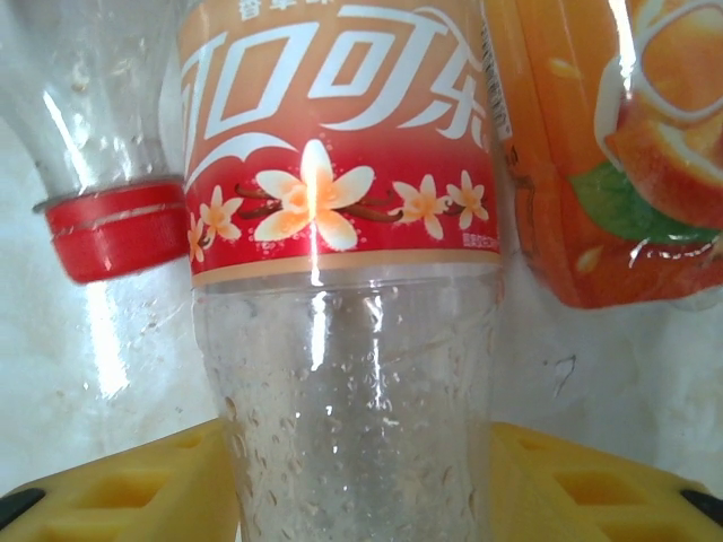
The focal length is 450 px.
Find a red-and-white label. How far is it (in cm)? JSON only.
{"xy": [337, 123], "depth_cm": 6.3}
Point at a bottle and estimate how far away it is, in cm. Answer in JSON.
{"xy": [340, 186], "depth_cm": 6.3}
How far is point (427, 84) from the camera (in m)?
0.066
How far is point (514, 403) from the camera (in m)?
0.159
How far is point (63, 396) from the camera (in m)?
0.137
